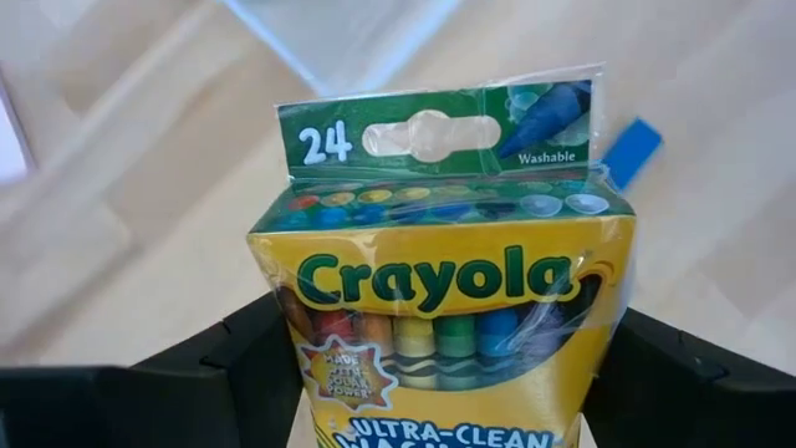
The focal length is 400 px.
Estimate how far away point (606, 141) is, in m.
0.246
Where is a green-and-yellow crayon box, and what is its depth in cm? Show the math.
Location: (443, 259)
Opposite edges: (275, 287), (629, 258)
Span in pixels = sqrt((629 - 275)^2 + (287 - 258)^2) = 355 px
True span: about 6.6 cm
Distance = focal length * true span / span in pixels = 400 * 6.6 / 355 = 7.4 cm
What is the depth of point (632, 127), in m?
0.240
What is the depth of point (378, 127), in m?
0.094
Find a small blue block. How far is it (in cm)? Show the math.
Location: (639, 141)
Opposite edges: (616, 142), (643, 164)
Span in pixels = sqrt((643 - 616)^2 + (164 - 142)^2) = 35 px
True span: about 2.1 cm
Distance = focal length * true span / span in pixels = 400 * 2.1 / 35 = 24.0 cm
